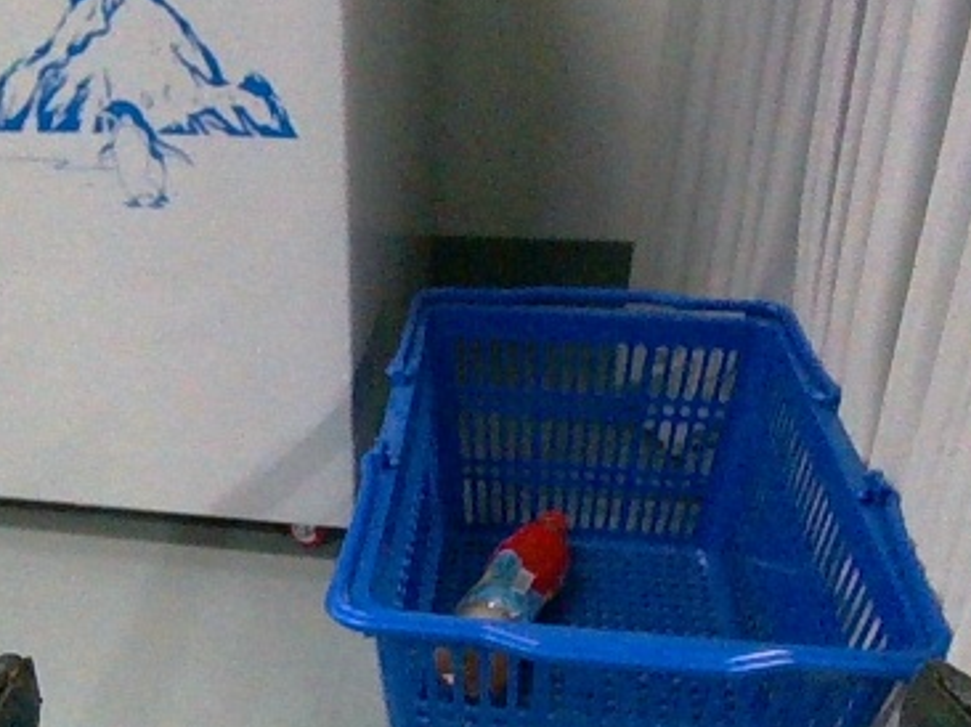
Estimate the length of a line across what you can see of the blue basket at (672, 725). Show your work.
Physical size ≈ 32.6 cm
Edge pixels: (343, 548), (941, 614)
Size in pixels = √((941 − 343)² + (614 − 548)²) = 602 px
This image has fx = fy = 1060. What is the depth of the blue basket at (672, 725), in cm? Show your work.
Depth = focal length × physical size / size in pixels = 1060 × 32.6 / 602 = 57.4 cm
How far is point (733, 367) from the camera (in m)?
0.901
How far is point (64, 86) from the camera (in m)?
0.758
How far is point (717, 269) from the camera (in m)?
1.074
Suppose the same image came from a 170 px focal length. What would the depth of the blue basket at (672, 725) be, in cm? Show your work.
Depth = focal length × physical size / size in pixels = 170 × 32.6 / 602 = 9.2 cm
